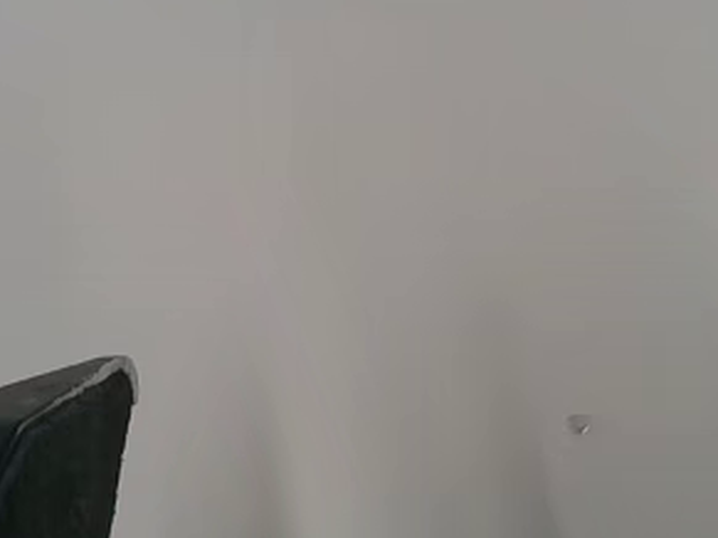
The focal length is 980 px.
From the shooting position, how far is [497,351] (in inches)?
6.48

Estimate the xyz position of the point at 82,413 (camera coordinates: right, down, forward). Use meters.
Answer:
(-0.024, 0.013, 0.086)

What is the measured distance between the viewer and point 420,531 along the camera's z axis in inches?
5.92

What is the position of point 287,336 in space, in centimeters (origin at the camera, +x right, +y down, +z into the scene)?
(-1.2, 1.2, 16.9)

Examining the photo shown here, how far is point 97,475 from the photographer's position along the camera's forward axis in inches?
3.52

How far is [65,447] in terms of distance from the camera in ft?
0.264

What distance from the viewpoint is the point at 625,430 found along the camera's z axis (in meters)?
0.154

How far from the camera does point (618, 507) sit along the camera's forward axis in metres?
0.148

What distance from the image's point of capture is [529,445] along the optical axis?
6.12 inches

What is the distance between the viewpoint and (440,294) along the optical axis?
6.73 inches

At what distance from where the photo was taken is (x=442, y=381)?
6.40 inches

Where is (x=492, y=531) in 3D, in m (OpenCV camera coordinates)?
(0.021, 0.041, 0.149)
